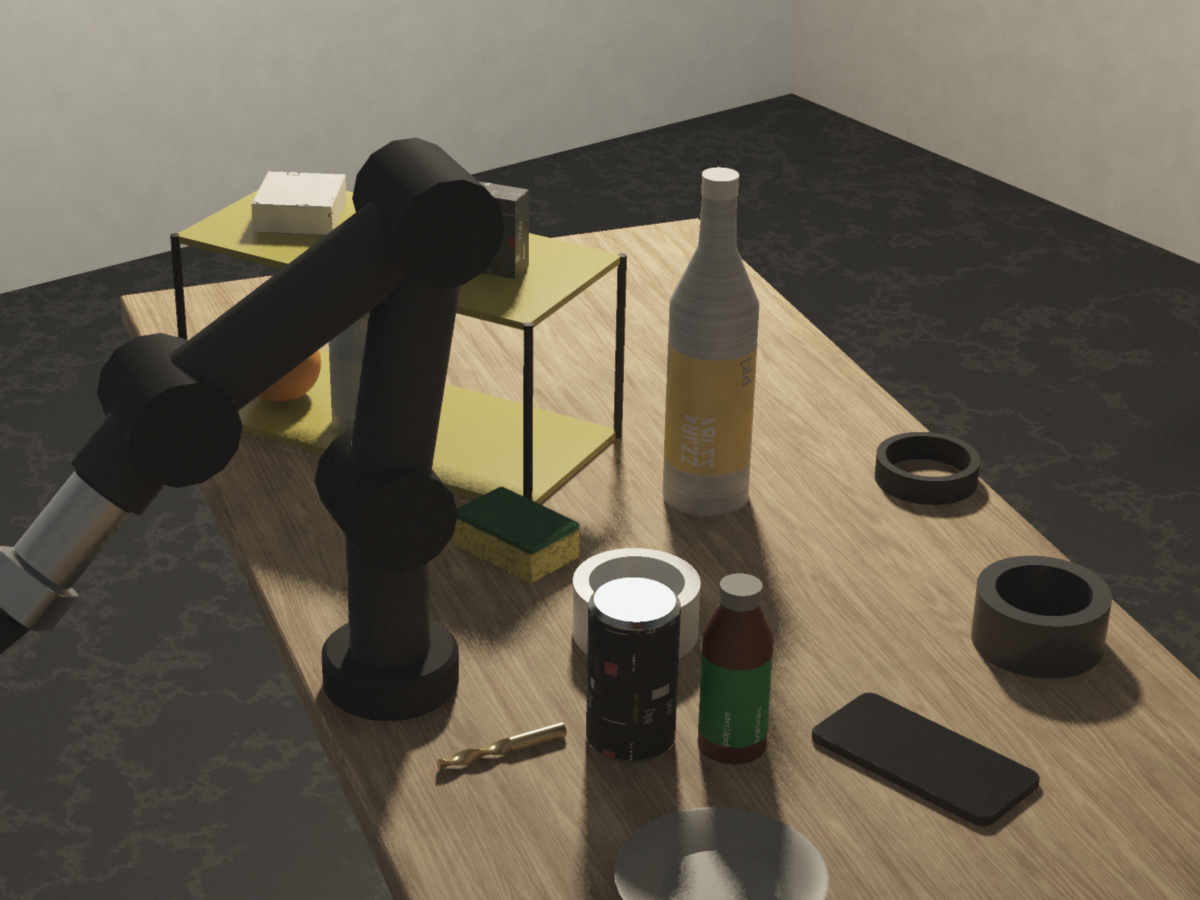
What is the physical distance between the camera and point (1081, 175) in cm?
463.6

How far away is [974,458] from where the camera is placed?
2.00 metres

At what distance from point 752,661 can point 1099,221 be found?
323.4 cm

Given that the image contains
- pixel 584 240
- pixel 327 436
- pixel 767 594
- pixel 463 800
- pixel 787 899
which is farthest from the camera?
pixel 584 240

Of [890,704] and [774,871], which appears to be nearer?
[774,871]

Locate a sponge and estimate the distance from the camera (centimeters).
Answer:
(516, 534), 185.0 centimeters

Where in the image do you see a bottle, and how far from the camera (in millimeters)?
(736, 674), 1597 millimeters

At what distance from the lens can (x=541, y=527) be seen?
186.0 cm

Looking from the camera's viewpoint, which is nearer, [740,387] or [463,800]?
[463,800]

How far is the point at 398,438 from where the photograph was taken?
1.58m

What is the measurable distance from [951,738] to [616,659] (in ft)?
0.86

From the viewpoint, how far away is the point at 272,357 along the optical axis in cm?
153.1

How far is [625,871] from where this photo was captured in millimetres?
1502

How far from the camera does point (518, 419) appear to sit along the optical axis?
2.09 m

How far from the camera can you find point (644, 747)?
1.62 meters

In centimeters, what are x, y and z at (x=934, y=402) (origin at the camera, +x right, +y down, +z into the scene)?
(58.0, -8.2, 389.8)

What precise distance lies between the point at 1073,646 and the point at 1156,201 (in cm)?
293.8

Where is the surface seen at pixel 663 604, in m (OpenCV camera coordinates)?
(0.045, 0.110, 1.596)

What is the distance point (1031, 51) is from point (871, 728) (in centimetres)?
323.6
